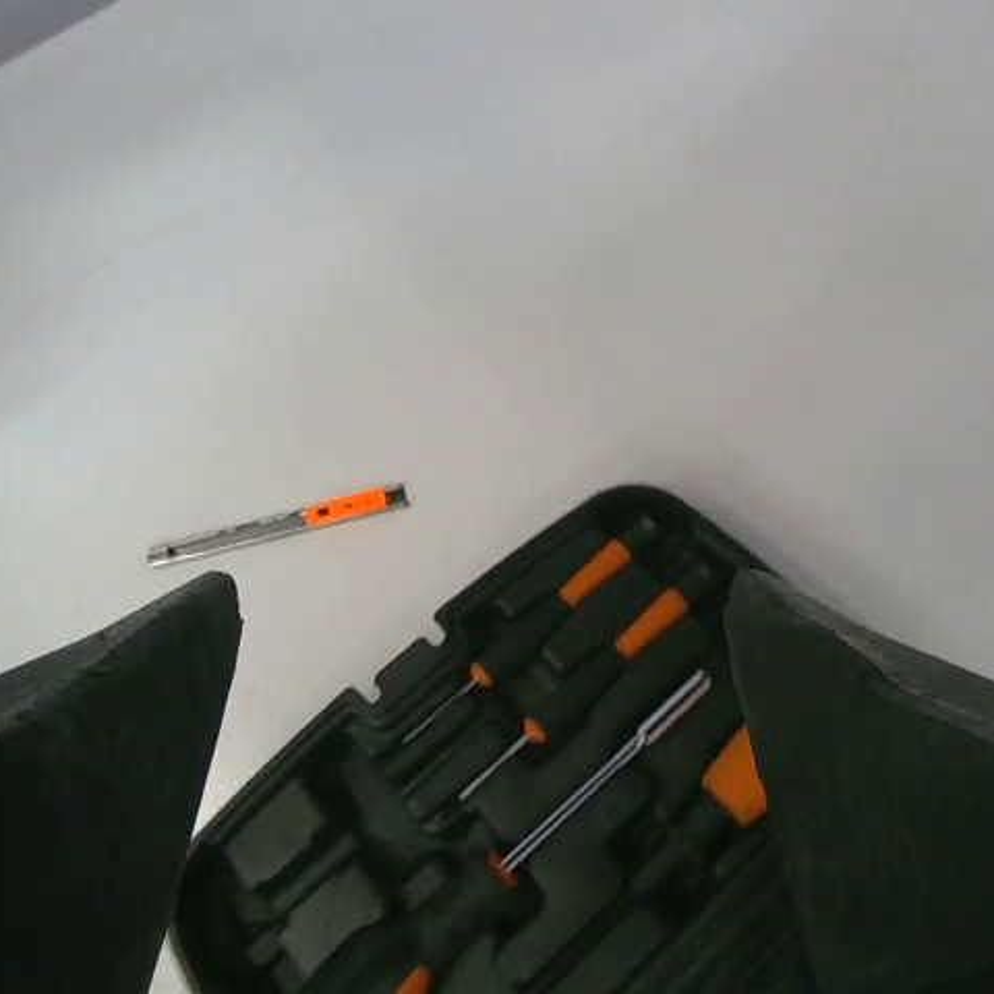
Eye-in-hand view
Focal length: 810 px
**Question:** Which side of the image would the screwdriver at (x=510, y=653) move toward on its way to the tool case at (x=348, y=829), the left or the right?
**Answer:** Left

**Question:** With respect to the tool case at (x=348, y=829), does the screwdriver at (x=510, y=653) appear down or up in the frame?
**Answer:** Up

